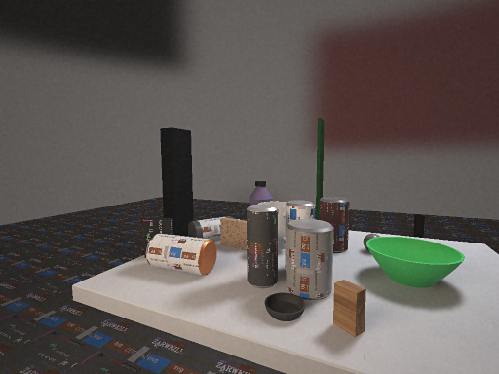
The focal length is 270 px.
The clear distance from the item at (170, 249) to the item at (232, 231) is 4.4 inches.
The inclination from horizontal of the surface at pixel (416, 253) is 55°.
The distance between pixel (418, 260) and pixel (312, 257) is 10.1 inches.
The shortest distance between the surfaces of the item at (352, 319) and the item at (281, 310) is 1.5 inches.
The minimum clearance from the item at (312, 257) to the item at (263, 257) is 0.6 inches.
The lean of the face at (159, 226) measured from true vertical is 0°.
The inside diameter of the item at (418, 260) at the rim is 5.5 inches.
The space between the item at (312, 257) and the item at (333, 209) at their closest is 6.0 inches.
